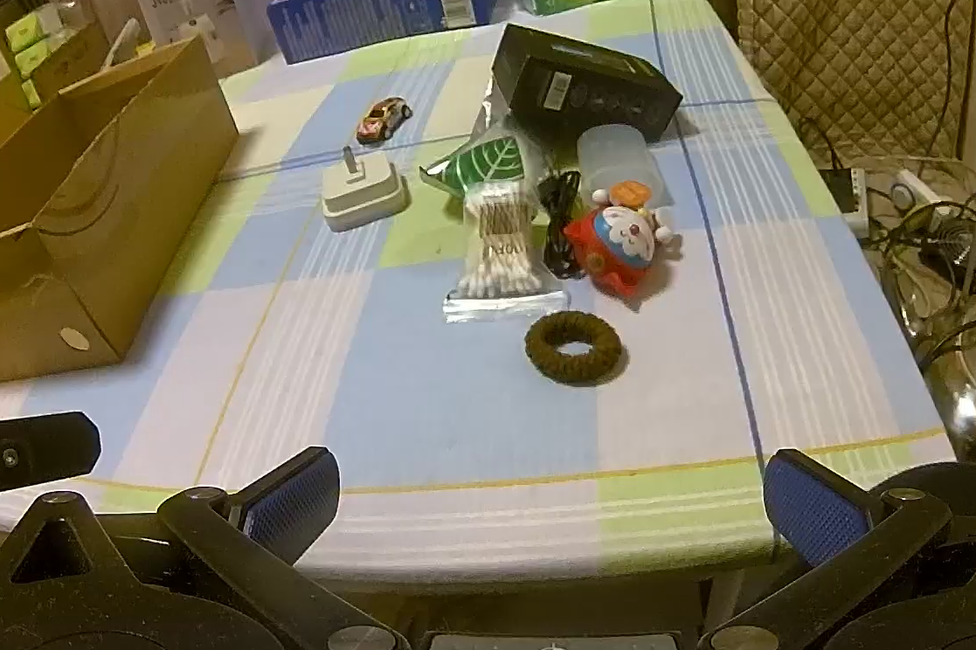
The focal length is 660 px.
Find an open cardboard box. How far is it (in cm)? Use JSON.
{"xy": [65, 218], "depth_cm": 34.9}
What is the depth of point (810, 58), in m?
0.874
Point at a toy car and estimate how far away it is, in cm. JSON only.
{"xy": [384, 120], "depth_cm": 57.3}
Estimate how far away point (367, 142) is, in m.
0.574
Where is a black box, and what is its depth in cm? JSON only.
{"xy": [584, 87], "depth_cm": 45.7}
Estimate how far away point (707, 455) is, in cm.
29.2
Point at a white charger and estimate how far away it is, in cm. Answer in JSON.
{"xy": [363, 197], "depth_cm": 47.2}
